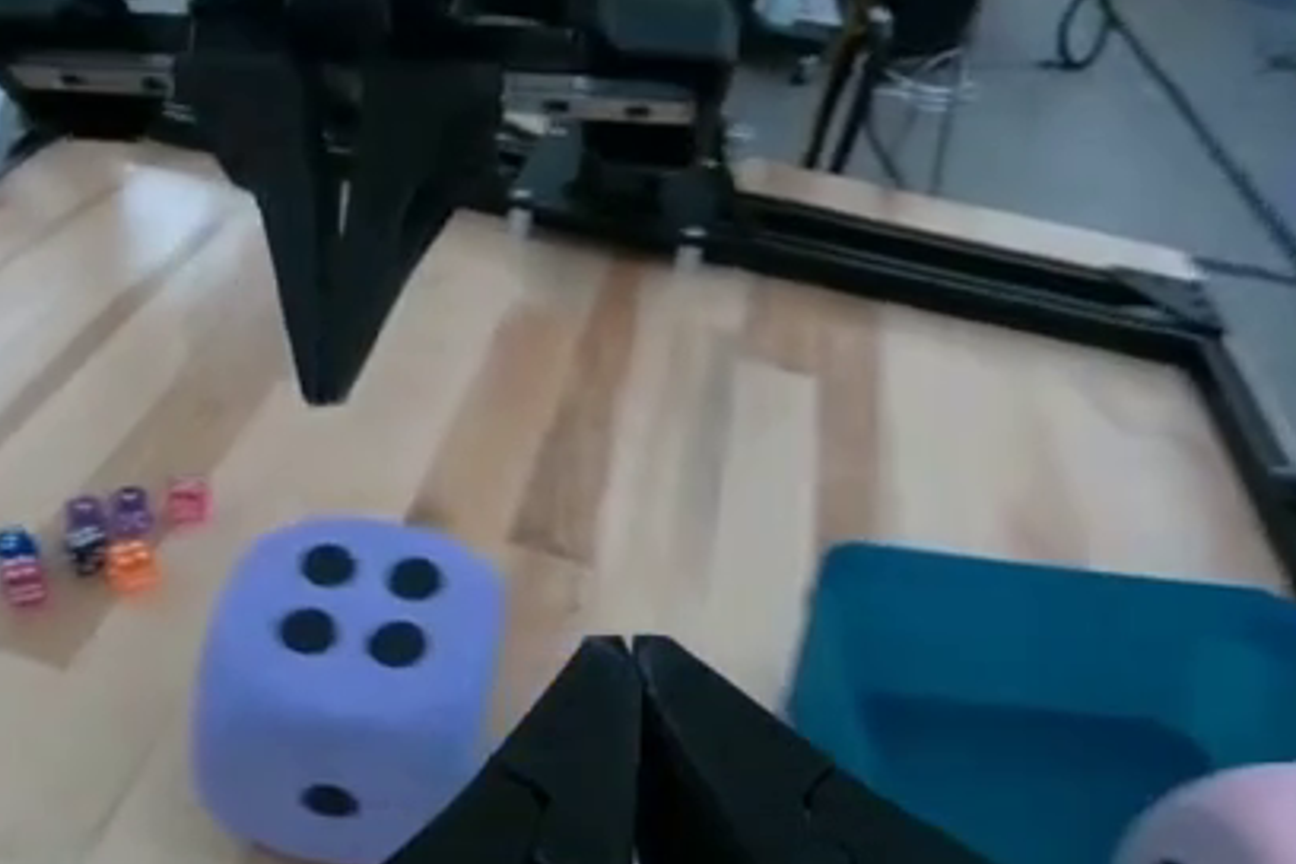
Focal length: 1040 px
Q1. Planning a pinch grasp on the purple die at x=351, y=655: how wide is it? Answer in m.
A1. 0.076 m

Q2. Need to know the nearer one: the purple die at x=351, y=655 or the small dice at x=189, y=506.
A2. The purple die

